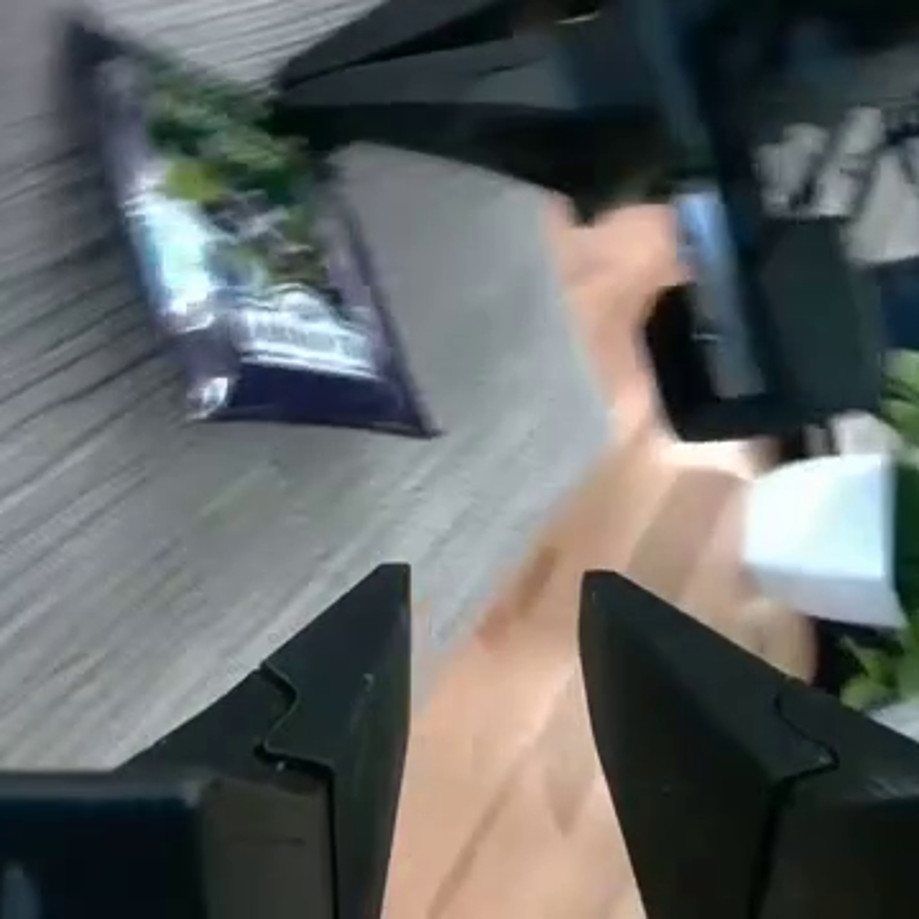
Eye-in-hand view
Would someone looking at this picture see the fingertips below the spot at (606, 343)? yes
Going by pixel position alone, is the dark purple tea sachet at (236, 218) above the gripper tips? yes
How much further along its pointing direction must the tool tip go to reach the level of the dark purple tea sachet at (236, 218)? 5.8 centimetres
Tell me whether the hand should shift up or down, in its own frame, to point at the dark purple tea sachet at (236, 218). up
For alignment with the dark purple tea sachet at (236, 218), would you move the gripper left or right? left
